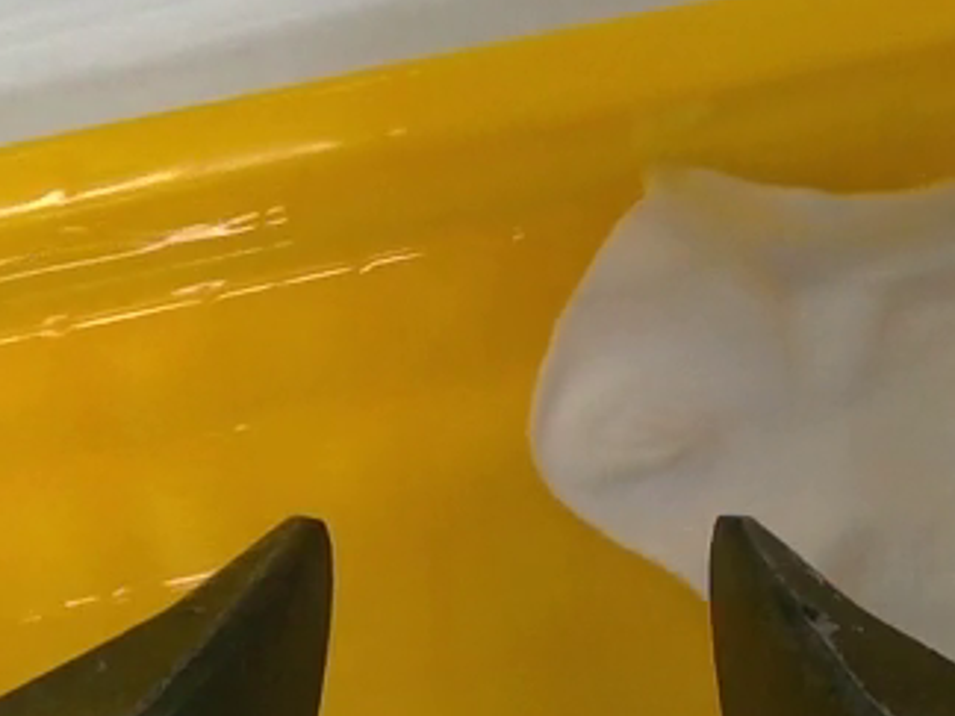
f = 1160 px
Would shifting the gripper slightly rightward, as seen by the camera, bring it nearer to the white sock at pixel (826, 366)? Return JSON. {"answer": "yes"}
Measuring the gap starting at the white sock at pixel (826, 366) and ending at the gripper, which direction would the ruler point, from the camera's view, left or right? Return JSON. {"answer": "left"}
